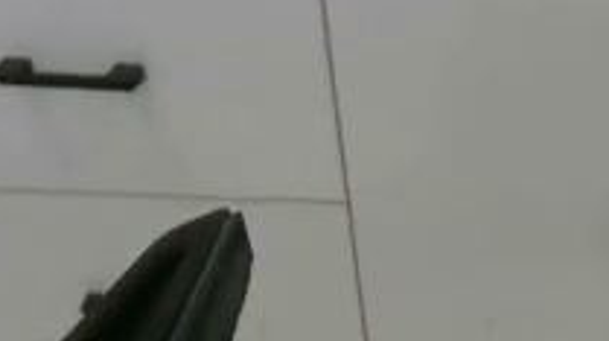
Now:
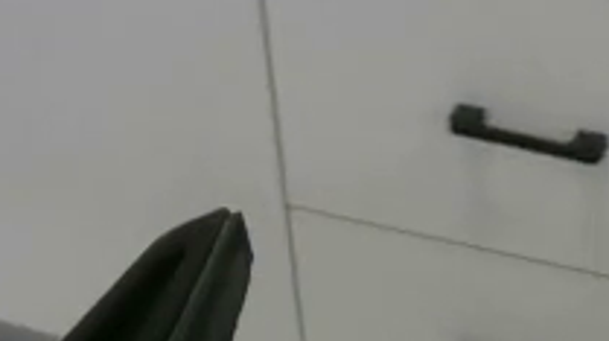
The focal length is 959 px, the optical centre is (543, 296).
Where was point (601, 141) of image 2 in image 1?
[139, 70]
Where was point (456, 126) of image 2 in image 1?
[5, 78]
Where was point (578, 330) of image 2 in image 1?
hidden
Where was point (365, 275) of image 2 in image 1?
out of view
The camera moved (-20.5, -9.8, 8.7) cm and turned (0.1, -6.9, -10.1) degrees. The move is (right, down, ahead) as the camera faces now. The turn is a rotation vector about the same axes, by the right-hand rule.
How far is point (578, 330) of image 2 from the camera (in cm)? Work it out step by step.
In image 1: hidden, so can't triangulate
Depth ≈ 69.9 cm
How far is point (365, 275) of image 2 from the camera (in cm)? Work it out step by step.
In image 1: out of view, so can't triangulate
Depth ≈ 72.3 cm
